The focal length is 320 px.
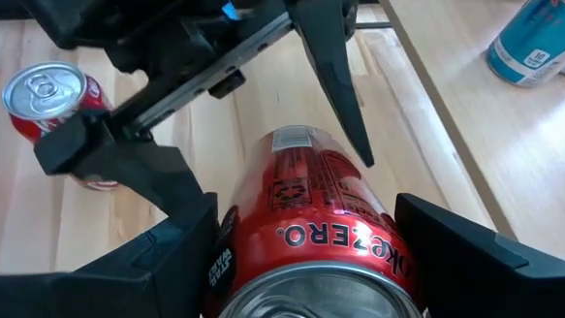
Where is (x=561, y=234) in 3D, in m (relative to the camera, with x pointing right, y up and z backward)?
(0.172, -0.046, -0.189)

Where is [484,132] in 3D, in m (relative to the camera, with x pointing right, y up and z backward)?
(0.144, 0.019, -0.222)

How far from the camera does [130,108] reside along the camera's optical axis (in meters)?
0.157

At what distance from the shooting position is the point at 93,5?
10.3cm

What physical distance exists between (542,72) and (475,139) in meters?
0.079

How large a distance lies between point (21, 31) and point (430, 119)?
1.801ft

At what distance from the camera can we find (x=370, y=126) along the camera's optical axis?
15.56 inches

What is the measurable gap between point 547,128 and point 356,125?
185 mm

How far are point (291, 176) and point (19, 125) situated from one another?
0.756 feet

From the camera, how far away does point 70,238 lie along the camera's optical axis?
0.296 meters

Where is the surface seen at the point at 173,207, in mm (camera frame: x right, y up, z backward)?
(-54, -24, -157)

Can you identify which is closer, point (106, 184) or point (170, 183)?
point (170, 183)

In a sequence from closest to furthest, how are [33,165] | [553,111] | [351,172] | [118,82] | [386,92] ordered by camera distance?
[351,172] → [553,111] → [33,165] → [118,82] → [386,92]

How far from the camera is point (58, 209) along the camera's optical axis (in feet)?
1.011

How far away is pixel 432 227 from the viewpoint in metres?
0.084

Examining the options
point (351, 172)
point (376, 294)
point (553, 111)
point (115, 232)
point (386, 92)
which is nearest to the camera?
point (376, 294)

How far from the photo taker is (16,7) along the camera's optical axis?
415 mm

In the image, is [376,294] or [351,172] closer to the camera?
[376,294]

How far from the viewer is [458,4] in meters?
0.292

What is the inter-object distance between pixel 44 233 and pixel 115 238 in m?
0.066

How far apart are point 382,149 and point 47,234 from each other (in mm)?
361

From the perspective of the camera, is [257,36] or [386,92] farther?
[386,92]

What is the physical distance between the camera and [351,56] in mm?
452
